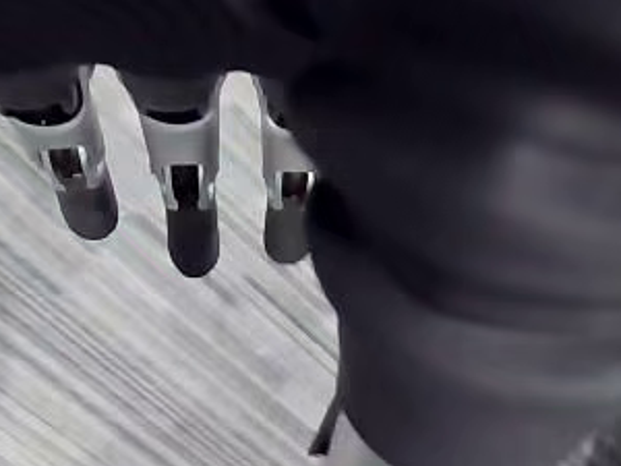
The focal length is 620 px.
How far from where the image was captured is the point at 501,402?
63mm

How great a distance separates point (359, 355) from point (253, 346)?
58.5cm

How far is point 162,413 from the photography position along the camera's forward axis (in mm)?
576

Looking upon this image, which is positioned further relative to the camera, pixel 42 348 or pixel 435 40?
pixel 42 348

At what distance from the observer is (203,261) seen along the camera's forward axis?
7.80 inches

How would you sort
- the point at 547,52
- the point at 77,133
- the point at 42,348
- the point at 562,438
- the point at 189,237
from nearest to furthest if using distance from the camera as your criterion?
the point at 547,52 < the point at 562,438 < the point at 77,133 < the point at 189,237 < the point at 42,348

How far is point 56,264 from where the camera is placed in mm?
561

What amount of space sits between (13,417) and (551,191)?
1.831 feet

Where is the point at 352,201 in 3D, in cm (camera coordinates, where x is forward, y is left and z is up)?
(6.3, -0.4, 0.3)

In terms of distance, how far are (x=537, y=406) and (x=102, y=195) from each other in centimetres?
13.6

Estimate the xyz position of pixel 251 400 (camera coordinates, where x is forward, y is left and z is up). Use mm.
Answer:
(627, 62, -175)

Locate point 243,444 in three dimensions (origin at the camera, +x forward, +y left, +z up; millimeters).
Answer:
(611, 69, -217)

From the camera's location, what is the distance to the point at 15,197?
1.830ft

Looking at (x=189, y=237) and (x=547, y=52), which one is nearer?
(x=547, y=52)

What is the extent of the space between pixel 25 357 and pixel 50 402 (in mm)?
46

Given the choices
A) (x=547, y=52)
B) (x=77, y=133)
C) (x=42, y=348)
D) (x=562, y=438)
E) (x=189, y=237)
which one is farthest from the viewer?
(x=42, y=348)

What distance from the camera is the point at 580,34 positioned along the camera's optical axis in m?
0.05

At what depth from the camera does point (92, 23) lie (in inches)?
3.01

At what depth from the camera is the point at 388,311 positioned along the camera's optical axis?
6.4 centimetres

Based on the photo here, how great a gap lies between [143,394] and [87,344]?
71mm

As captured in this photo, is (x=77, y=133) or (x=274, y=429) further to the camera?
(x=274, y=429)

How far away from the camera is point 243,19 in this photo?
6.6 cm
